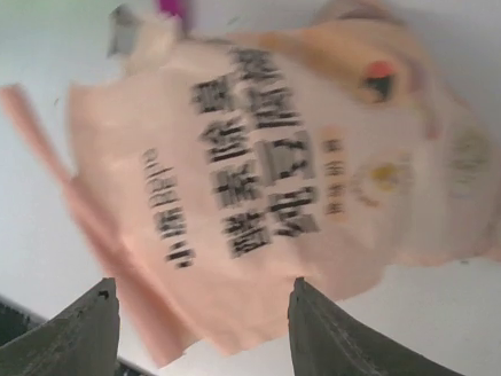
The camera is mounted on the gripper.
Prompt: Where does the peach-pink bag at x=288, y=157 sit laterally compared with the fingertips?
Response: Close to 43 mm right.

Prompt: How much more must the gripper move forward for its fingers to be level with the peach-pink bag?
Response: Looks like 110 mm.

